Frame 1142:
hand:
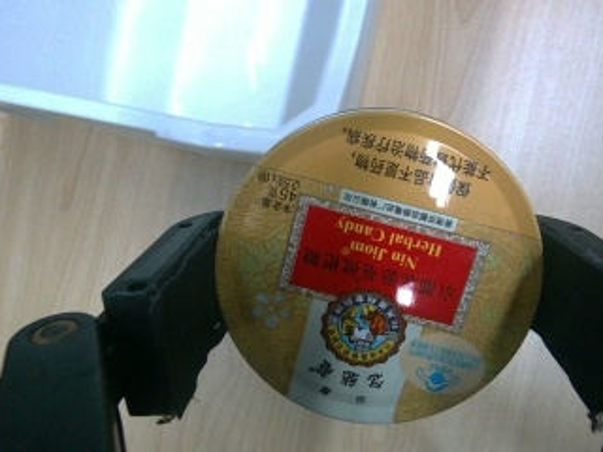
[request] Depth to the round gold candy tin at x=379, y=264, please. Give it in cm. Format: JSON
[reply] {"result_cm": 7.8}
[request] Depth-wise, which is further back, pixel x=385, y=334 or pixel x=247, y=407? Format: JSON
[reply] {"result": "pixel x=247, y=407"}
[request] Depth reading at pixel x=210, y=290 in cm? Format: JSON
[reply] {"result_cm": 8.6}
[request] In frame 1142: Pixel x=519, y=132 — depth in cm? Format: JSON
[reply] {"result_cm": 22.3}
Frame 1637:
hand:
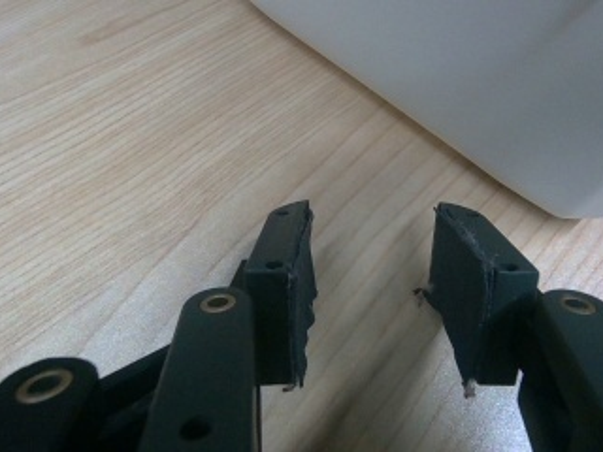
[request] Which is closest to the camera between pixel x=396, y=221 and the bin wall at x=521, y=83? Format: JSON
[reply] {"result": "bin wall at x=521, y=83"}
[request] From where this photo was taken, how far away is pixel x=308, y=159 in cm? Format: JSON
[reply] {"result_cm": 12.9}
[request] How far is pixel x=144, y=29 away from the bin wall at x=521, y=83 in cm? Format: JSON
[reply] {"result_cm": 13.9}
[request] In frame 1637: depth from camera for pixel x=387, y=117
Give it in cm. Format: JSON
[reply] {"result_cm": 13.5}
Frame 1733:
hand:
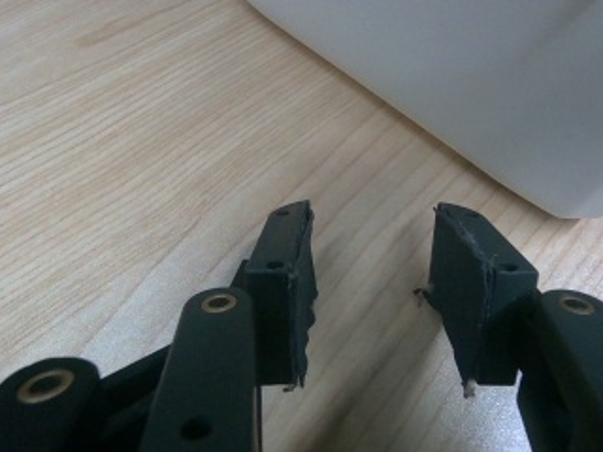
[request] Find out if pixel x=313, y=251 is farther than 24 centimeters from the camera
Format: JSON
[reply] {"result": false}
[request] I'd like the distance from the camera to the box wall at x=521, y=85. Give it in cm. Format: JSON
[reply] {"result_cm": 8.9}
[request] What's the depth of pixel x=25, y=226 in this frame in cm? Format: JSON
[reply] {"result_cm": 12.3}
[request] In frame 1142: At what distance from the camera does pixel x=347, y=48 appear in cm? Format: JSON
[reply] {"result_cm": 24.2}
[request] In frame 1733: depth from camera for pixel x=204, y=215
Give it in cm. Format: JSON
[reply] {"result_cm": 12.1}
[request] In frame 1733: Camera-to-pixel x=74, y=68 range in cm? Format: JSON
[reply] {"result_cm": 15.2}
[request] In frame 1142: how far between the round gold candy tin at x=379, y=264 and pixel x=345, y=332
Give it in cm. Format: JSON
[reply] {"result_cm": 1.5}
